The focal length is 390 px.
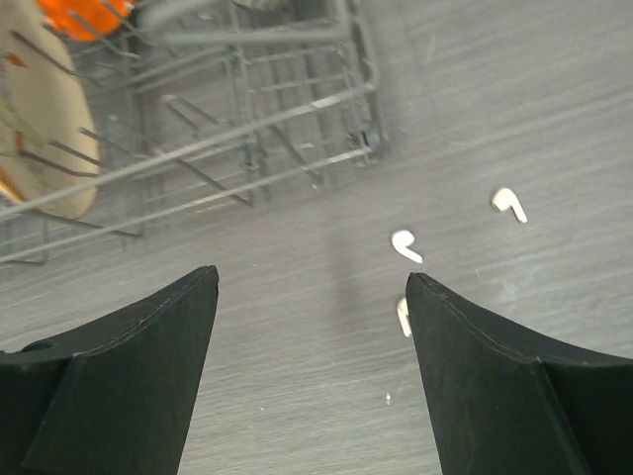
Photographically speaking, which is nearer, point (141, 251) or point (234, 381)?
point (234, 381)

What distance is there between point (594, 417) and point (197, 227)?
363 mm

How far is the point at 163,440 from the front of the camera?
0.10 m

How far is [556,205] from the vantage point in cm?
30.9

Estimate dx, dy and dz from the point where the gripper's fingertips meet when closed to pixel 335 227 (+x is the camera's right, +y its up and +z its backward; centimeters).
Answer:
(1.9, 2.7, -19.8)

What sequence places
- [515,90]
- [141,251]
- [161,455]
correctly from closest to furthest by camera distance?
[161,455] < [515,90] < [141,251]

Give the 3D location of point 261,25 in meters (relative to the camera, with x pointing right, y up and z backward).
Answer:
(-0.057, 0.212, -0.386)

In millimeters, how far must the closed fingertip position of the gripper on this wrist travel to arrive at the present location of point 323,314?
195

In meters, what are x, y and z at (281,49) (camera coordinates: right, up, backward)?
(-0.036, 0.186, -0.383)

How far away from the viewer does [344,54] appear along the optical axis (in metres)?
0.37

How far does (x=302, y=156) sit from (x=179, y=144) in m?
0.13

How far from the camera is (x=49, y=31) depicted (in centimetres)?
33.7

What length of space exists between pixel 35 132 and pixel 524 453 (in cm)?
37.0

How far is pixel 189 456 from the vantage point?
13.58 inches

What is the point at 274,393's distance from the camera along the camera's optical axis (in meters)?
0.34

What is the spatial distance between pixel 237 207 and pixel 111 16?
0.738ft

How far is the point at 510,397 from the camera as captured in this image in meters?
0.07

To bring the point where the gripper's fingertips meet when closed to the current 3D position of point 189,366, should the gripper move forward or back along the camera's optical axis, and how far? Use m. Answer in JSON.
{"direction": "back", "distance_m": 0.029}

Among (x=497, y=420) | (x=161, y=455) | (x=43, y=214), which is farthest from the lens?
(x=43, y=214)

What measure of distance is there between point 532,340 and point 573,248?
0.881ft

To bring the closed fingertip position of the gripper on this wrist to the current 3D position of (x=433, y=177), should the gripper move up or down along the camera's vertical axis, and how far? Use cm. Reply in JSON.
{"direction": "up", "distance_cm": 6.9}

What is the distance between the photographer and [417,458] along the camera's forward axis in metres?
0.30

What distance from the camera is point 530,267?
30.6 centimetres

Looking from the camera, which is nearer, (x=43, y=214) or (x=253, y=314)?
(x=43, y=214)

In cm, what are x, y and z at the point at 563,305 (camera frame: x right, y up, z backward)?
(19.0, -5.3, -29.7)

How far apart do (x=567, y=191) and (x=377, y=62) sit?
200 millimetres

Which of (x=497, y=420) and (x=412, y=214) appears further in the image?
(x=412, y=214)
